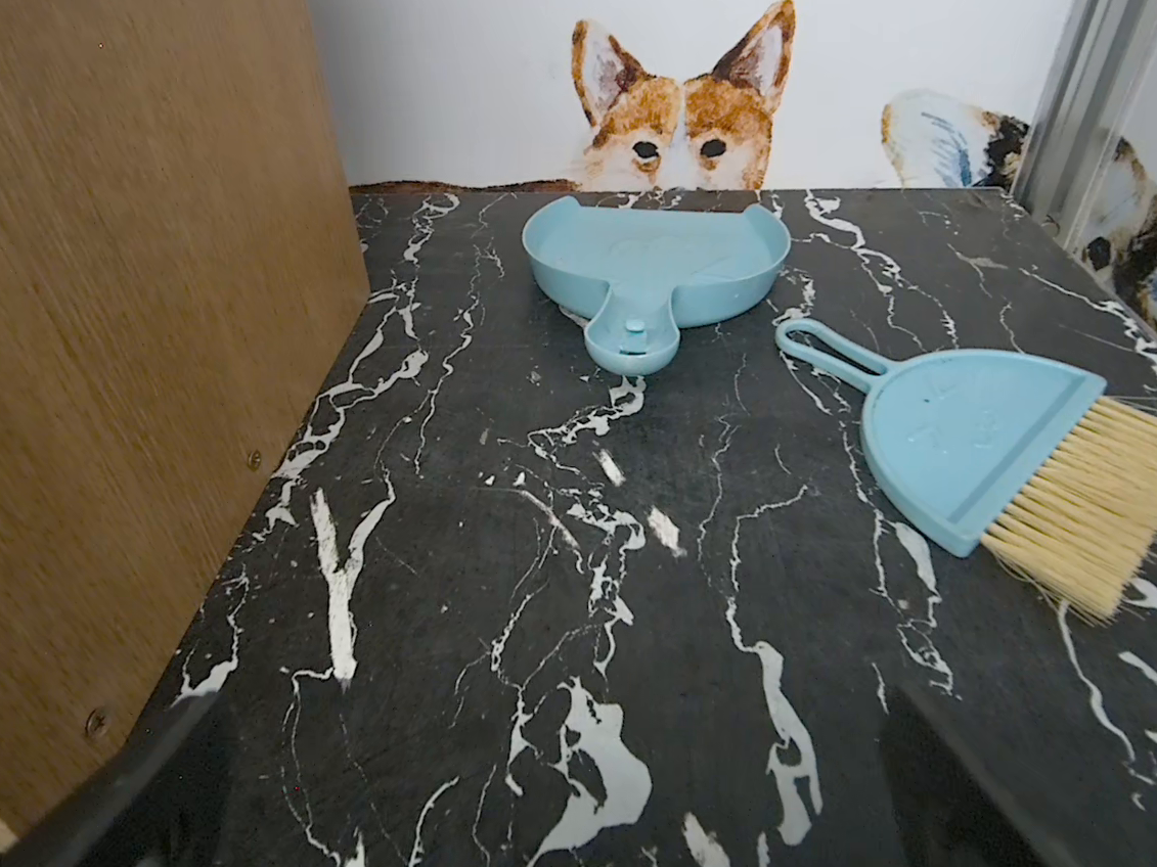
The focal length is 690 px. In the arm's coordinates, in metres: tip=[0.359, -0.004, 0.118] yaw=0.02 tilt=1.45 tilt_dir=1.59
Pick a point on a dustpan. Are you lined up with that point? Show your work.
Dustpan: pixel (652, 268)
Spot straight below the gripper: below the image
Gap right in the image ~ 0.045 m
Gap up in the image ~ 0.279 m
Image right, in the arm's axes = (cos(yaw), sin(yaw)) = (cos(0.02), sin(0.02)) = (1.000, 0.020)
Image up, in the arm's axes = (-sin(yaw), cos(yaw)) = (-0.020, 1.000)
Move = gap right * image right + gap up * image up = 0.045 * (1.000, 0.020) + 0.279 * (-0.020, 1.000) = (0.039, 0.280) m
Target = tip + move = (0.359, -0.004) + (0.039, 0.280) = (0.398, 0.276) m
Distance to move = sqrt(0.039**2 + 0.280**2) = 0.283 m
Lined up (within 0.02 m)? 0.283 >= 0.02, so no
